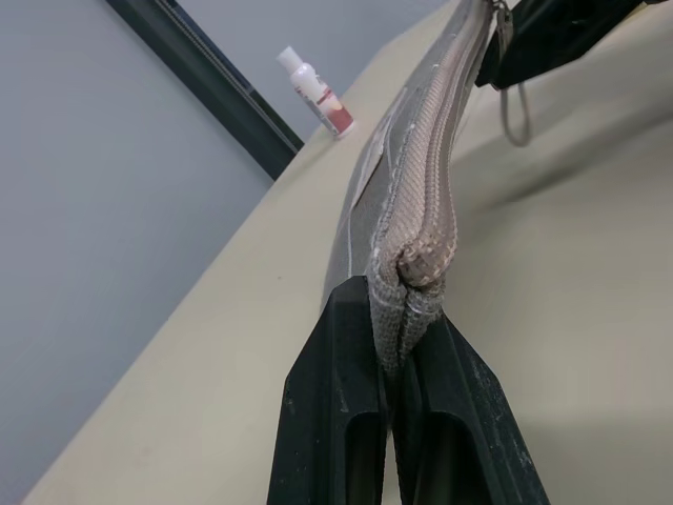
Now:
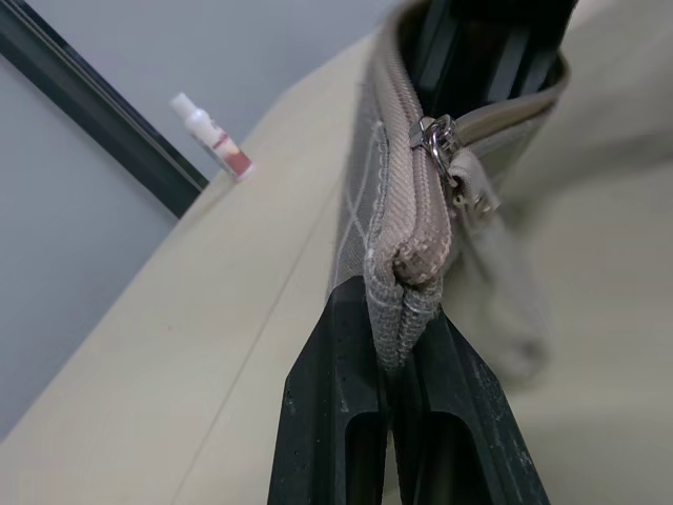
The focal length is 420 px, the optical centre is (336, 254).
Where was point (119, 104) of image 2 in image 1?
[224, 63]
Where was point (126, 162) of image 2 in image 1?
[228, 121]
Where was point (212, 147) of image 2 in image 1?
[317, 103]
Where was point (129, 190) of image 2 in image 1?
[229, 148]
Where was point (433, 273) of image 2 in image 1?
on the gripper
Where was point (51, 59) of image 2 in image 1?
[166, 20]
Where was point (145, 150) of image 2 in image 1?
[246, 109]
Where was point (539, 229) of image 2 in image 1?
out of view
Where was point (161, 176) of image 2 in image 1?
[259, 135]
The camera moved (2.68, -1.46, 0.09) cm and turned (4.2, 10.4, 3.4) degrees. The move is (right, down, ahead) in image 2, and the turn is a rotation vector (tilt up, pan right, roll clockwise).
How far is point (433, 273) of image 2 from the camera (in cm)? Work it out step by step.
Same point in image 1: it moves with the camera, so can't triangulate
Estimated depth ≈ 6.3 cm
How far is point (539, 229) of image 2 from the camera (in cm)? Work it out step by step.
Same point in image 1: out of view, so can't triangulate
Estimated depth ≈ 17.4 cm
